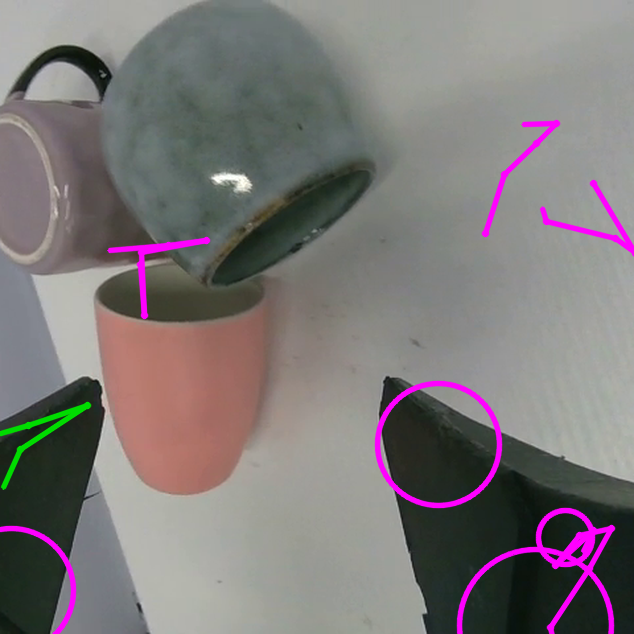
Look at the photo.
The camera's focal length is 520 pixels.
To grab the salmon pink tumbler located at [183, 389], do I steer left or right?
Left
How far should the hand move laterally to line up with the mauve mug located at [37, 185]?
Left by 94 millimetres
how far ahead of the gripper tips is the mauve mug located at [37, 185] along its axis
113 millimetres
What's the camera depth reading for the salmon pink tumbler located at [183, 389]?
226 millimetres
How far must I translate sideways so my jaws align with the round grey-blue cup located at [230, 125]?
Left by 5 millimetres
